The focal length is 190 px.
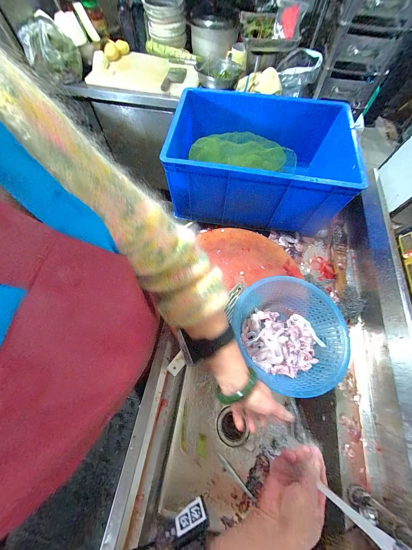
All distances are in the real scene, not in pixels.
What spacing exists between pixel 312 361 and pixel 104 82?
5.346ft

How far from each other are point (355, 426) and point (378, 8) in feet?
4.321

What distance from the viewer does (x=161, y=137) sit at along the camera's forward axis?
43.74 inches

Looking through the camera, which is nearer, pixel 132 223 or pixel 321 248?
pixel 132 223

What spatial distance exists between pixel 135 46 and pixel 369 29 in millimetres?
1308

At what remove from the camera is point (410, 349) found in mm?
429

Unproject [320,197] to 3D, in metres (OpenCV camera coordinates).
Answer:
(0.306, -0.206, 0.514)

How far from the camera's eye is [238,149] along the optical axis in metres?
0.569

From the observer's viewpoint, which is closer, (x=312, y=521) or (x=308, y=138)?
(x=312, y=521)

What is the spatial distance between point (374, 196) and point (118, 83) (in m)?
1.413

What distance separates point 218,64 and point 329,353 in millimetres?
1479

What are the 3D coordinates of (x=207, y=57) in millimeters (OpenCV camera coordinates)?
(6, -1207, 1074)

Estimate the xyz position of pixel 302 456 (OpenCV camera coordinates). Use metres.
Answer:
(0.148, 0.281, 0.299)

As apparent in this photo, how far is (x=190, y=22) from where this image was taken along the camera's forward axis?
109.6 centimetres

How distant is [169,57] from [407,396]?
69.53 inches

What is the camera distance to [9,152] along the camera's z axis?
0.350ft

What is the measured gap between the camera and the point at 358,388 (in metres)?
0.489

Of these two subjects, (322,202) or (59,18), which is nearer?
(322,202)

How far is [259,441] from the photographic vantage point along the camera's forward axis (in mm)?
631

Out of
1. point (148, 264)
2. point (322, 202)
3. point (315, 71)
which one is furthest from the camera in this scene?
point (315, 71)

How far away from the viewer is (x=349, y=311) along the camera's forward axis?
526 millimetres

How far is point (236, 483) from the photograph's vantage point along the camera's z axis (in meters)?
0.588

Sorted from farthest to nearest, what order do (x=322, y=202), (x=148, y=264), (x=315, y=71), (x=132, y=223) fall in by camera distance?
(x=315, y=71) → (x=322, y=202) → (x=148, y=264) → (x=132, y=223)
